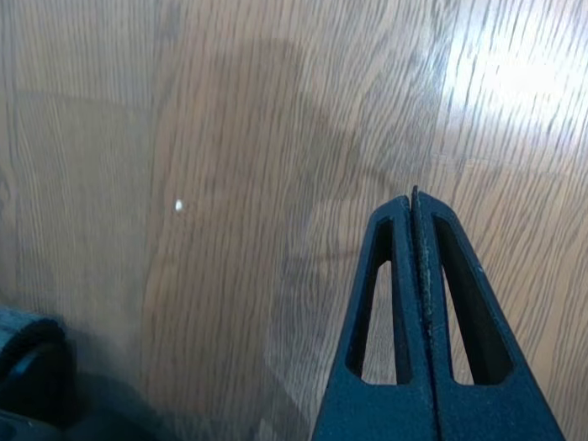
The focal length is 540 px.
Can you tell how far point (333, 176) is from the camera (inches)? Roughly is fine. Approximately 20 in
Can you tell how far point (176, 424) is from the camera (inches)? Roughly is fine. Approximately 23 in
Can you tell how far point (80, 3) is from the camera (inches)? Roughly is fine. Approximately 20 in
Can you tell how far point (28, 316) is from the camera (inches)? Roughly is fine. Approximately 21 in
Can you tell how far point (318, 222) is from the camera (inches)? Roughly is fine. Approximately 20 in
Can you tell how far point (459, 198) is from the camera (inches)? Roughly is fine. Approximately 19 in
